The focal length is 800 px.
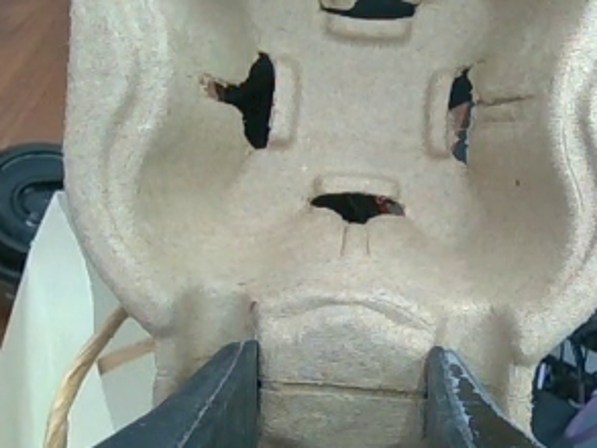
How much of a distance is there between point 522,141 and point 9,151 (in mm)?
366

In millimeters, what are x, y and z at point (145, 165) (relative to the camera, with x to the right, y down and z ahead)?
(-28, -11, 149)

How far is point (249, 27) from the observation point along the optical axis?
0.171 meters

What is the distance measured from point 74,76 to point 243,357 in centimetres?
5.7

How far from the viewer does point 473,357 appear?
153mm

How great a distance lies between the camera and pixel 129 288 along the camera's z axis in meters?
0.148

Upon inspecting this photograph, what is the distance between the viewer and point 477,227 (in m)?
0.167

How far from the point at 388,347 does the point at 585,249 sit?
4.1cm

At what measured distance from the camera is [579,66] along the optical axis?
13.9cm

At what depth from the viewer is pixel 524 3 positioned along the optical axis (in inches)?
6.07

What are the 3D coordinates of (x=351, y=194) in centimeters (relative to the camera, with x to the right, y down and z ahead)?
(1.2, -0.7, 17.9)

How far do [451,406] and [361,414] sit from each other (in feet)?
0.151

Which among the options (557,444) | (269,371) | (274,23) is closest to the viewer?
(269,371)

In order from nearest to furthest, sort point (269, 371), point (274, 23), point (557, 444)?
point (269, 371), point (274, 23), point (557, 444)

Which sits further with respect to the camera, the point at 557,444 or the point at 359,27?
the point at 557,444

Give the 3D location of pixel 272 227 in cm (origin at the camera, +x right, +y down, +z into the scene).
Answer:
(-0.5, 0.1, 17.4)

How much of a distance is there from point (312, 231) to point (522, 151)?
4.8cm

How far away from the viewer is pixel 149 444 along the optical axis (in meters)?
0.096

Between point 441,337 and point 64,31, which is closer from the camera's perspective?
point 441,337

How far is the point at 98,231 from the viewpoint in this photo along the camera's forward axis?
0.147 metres

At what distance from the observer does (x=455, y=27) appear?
16.9 cm

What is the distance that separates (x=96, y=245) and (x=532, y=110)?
86 millimetres

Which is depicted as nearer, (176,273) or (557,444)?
(176,273)
